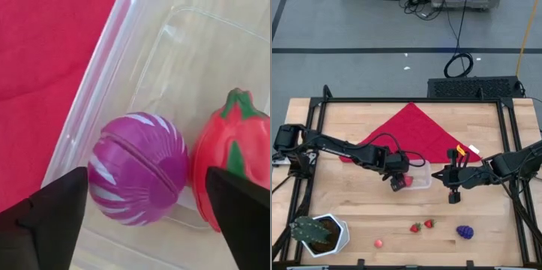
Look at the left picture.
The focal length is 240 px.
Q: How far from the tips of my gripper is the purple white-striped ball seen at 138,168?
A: 1.0cm.
